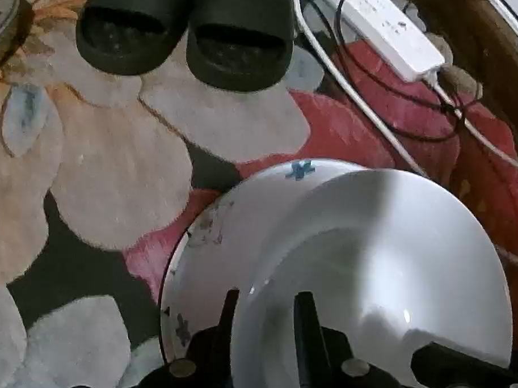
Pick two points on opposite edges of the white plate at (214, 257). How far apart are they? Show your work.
Real size ~ 13.0 cm
Opposite edges: (160, 319), (310, 159)
Size in the image = sqrt((310 - 160)**2 + (319 - 159)**2) = 219 px
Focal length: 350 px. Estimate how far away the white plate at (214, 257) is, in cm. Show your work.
Distance = focal length * real size / size in the image = 350 * 13.0 / 219 = 20.8 cm
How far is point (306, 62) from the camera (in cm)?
33.2
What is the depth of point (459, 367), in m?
0.108
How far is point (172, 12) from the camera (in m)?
0.255
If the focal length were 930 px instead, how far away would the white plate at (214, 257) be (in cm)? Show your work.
Distance = focal length * real size / size in the image = 930 * 13.0 / 219 = 55.2 cm
